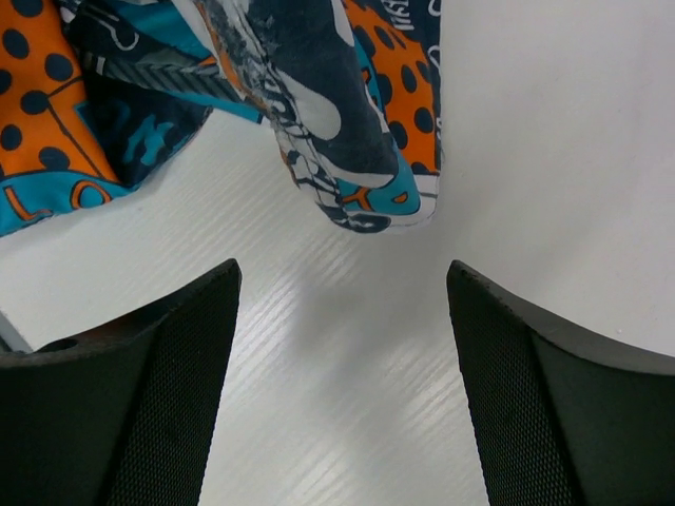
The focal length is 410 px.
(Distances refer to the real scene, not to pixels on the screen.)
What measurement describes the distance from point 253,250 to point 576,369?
193 mm

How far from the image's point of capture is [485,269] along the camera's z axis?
0.226m

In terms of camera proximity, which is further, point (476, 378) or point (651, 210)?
point (651, 210)

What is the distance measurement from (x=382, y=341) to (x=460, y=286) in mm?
102

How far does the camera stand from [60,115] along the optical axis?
0.662 feet

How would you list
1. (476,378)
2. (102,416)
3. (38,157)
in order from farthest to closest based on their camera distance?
(38,157) → (476,378) → (102,416)

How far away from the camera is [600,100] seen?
234 mm

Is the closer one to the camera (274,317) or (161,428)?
(161,428)

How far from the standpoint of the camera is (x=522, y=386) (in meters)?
0.090

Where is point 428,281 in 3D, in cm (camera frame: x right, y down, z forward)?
(5.1, 1.0, 23.0)

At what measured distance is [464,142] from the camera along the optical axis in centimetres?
23.7

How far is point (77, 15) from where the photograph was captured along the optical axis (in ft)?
0.662

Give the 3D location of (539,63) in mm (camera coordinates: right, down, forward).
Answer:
(120, -120, 240)

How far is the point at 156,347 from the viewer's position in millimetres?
84

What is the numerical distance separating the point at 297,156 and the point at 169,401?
82 mm

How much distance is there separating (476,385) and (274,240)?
0.150m

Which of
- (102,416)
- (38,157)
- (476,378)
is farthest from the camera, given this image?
(38,157)

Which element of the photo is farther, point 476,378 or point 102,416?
point 476,378

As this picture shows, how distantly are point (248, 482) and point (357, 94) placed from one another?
0.684 ft

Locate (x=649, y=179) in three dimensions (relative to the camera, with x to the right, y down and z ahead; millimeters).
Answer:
(176, -49, 227)

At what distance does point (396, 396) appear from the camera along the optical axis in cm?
22.5

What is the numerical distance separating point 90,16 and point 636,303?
32.2 centimetres

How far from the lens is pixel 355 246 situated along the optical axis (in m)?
0.235
